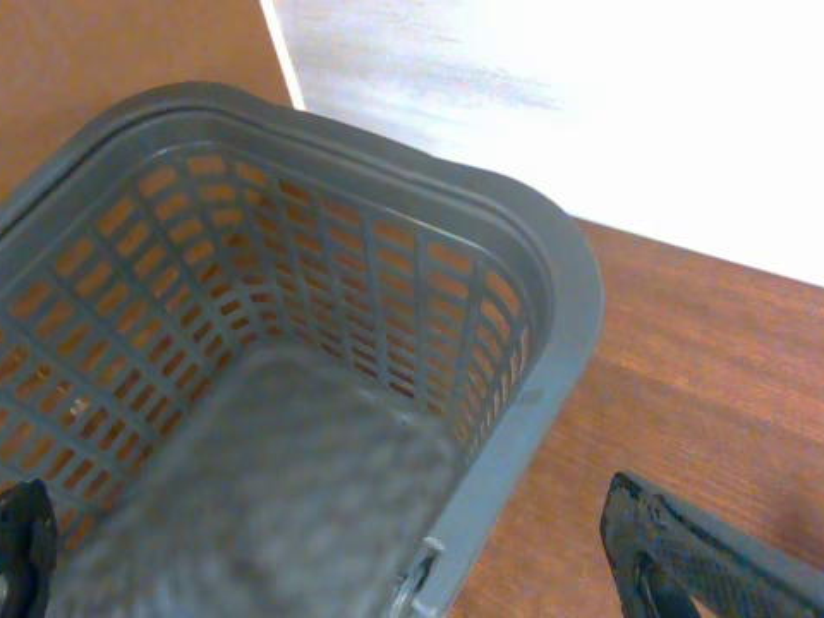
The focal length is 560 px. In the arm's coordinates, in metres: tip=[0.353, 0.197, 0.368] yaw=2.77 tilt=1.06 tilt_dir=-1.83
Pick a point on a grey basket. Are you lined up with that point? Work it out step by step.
Grey basket: pixel (563, 294)
Going straight down, the gripper lands at: (387, 590)
Offset right in the image ≈ 0.074 m
Offset up in the image ≈ 0.104 m
Image right, in the arm's axes = (cos(yaw), sin(yaw)) = (cos(2.77), sin(2.77)) = (-0.932, 0.363)
Image up, in the arm's axes = (-sin(yaw), cos(yaw)) = (-0.363, -0.932)
Move = offset right · image right + offset up · image up = 0.074 · (-0.932, 0.363) + 0.104 · (-0.363, -0.932) = (-0.107, -0.070) m
Goal = tip + move = (0.353, 0.197) + (-0.107, -0.070) = (0.246, 0.127) m
Distance to move = √((-0.107)² + (-0.070)²) = 0.128 m
Lined up (within 0.02 m)? 0.128 ≥ 0.02, so no
